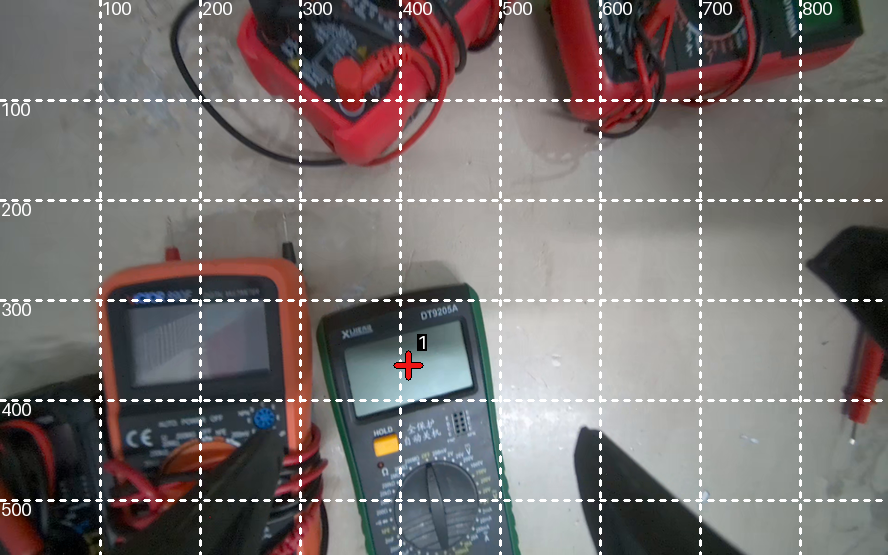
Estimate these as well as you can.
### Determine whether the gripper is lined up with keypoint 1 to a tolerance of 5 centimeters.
yes

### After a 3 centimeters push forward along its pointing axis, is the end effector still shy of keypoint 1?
yes

